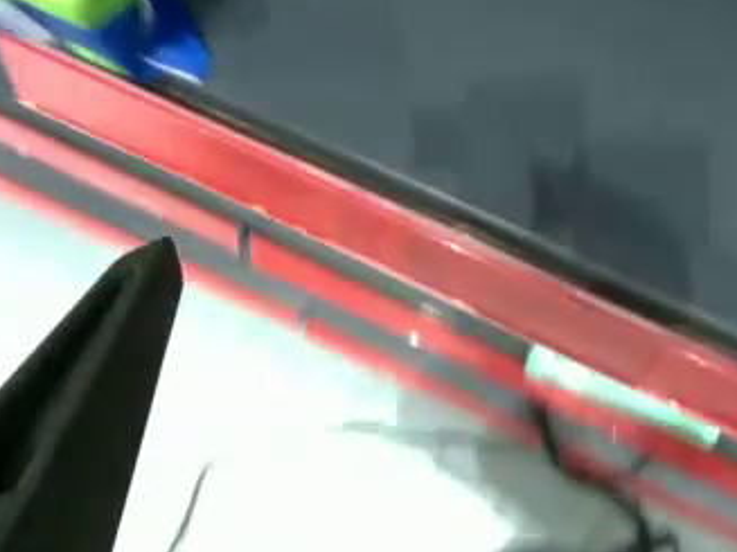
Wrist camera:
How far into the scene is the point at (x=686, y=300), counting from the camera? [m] 0.249 m
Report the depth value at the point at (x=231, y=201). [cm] 29.6 cm
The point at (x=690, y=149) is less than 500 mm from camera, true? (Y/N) Y
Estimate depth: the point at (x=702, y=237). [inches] 9.9 in
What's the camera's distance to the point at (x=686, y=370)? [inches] 10.1 in
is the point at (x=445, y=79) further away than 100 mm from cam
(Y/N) Y
